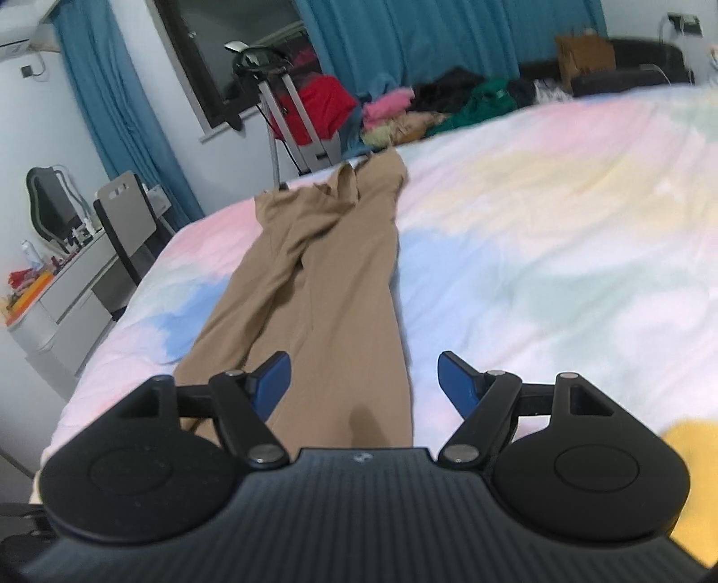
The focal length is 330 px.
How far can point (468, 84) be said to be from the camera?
1.172 meters

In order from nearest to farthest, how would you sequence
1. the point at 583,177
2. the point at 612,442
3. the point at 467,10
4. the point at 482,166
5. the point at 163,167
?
the point at 612,442 → the point at 583,177 → the point at 482,166 → the point at 467,10 → the point at 163,167

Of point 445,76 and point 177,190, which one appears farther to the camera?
point 177,190

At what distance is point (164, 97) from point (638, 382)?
2196 millimetres

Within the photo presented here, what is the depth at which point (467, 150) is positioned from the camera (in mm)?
537

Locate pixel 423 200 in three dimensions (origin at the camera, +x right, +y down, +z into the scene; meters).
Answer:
(0.085, -0.113, 0.463)

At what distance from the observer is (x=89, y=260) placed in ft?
3.465

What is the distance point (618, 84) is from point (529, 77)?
2.253 ft

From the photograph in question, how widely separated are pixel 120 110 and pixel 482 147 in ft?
6.592

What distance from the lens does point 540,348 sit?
223 mm

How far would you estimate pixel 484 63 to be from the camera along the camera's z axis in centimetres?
131.8

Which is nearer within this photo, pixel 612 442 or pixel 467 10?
pixel 612 442

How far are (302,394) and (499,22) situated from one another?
1.779 m

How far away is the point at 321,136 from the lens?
131.6 cm

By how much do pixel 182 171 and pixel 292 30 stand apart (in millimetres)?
1049

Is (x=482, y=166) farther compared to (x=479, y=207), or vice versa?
(x=482, y=166)

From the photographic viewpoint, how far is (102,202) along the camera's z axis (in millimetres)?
1050

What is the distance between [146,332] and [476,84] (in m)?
1.423

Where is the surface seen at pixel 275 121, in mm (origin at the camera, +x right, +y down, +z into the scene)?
(-339, -603, 1144)

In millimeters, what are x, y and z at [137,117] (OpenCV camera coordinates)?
(-1333, -951, 1452)

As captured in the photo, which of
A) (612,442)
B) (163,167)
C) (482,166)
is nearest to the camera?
(612,442)

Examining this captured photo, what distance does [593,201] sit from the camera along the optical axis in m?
0.329

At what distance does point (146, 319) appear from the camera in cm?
48.4
